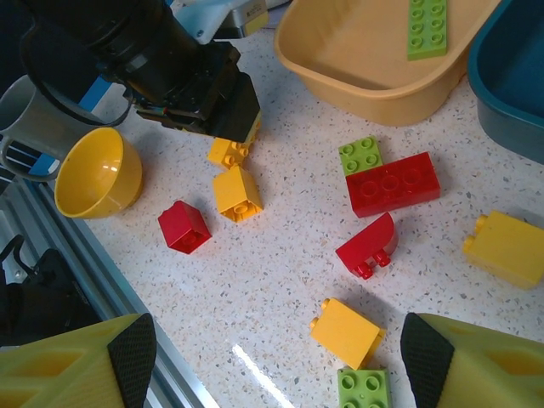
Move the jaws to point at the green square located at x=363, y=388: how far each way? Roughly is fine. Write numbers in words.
Right fifty-seven millimetres and down one hundred thirty-one millimetres.
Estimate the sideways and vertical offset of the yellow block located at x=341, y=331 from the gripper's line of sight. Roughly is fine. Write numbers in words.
Right forty-four millimetres and down one hundred two millimetres.
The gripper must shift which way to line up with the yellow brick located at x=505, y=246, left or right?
Right.
